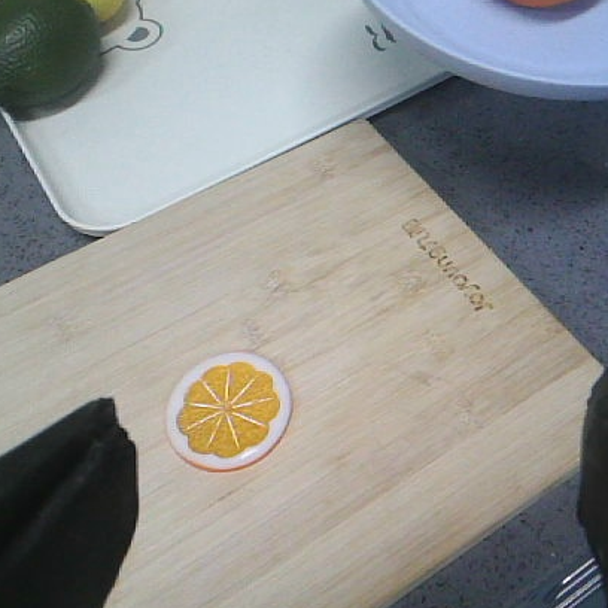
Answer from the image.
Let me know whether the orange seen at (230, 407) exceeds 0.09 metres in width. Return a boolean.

False

